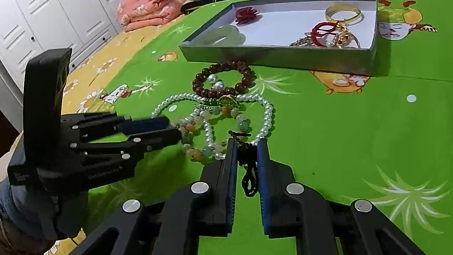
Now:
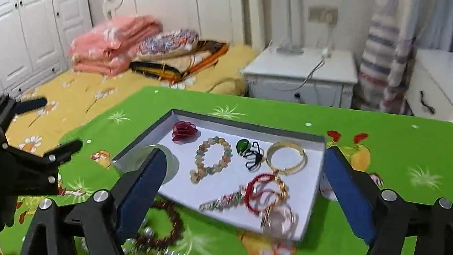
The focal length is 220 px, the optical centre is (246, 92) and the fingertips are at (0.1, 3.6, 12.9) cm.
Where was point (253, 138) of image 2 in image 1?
[311, 8]
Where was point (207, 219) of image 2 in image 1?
[277, 65]
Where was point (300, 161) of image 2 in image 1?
[357, 15]
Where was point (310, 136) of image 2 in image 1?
out of view
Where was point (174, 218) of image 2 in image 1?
[244, 69]
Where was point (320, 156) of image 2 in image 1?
[374, 13]
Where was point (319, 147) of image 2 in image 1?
[372, 5]
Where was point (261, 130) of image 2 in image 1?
out of view
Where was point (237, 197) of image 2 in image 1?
[304, 40]
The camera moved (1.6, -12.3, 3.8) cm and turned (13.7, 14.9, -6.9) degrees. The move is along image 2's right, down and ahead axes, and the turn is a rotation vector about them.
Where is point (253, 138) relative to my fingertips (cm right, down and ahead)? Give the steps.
Match in image 1: (311, 8)
Lens distortion: too large to triangulate
Depth ~ 35.6 cm
Right of the camera = (x - centre x) * depth / focal length = (253 - 246) * 35.6 / 220 = 1.1 cm
Down from the camera = (y - centre y) * depth / focal length = (138 - 92) * 35.6 / 220 = 7.4 cm
Offset = (right, down, depth) - fingertips = (1.1, 7.4, 35.6) - (0.1, 3.6, 12.9) = (1.0, 3.8, 22.7) cm
Between the fingers? no
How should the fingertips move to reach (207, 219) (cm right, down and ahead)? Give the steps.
Match in image 1: (277, 65)
Lens distortion: too large to triangulate
Depth ~ 22.1 cm
Right of the camera ~ -4.5 cm
Down from the camera ~ 14.7 cm
Offset = (right, down, depth) - fingertips = (-4.5, 14.7, 22.1) - (0.1, 3.6, 12.9) = (-4.6, 11.1, 9.2) cm
Between the fingers? no
